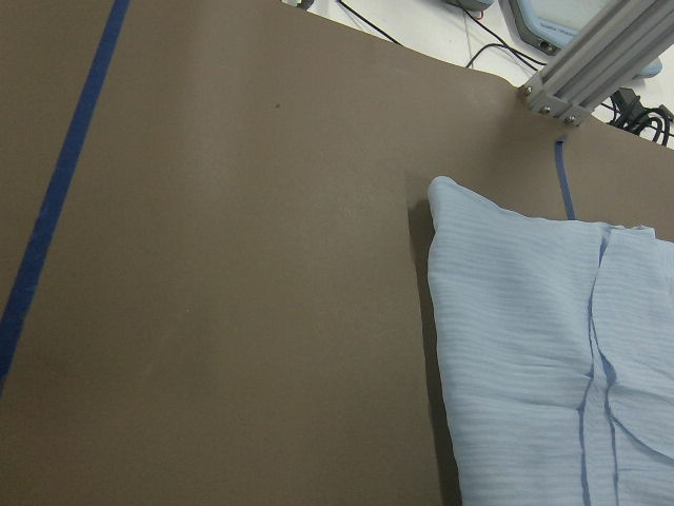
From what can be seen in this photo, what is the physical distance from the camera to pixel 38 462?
0.22m

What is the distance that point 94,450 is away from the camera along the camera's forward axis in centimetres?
22.8

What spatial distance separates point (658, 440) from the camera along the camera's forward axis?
1.185ft

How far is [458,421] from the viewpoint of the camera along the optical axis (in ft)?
1.00

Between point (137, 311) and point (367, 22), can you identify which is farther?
point (367, 22)

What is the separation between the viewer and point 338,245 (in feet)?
1.09

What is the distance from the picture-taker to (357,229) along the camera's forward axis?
343 millimetres

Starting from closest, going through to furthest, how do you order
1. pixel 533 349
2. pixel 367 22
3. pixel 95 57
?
pixel 95 57
pixel 533 349
pixel 367 22

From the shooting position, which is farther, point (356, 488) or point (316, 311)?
point (316, 311)

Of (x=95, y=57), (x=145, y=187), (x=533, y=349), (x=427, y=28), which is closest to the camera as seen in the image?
(x=145, y=187)

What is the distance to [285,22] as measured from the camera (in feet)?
1.34

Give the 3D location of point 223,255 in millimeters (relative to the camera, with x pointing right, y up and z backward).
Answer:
(-69, 0, -296)

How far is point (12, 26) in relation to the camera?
0.31 meters

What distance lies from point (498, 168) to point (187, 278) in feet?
0.94

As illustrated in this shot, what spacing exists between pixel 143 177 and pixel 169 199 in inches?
0.80

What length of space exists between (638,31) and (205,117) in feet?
1.16

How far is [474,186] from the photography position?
1.340 feet

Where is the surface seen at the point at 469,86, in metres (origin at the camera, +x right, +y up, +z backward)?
(0.125, 0.160, -0.465)

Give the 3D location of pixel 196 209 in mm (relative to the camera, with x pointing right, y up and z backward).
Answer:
(-87, 29, -302)

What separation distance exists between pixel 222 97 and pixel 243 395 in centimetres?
20.7

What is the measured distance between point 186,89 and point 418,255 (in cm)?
20.0

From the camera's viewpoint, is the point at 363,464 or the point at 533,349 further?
the point at 533,349

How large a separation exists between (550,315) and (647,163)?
0.27 metres
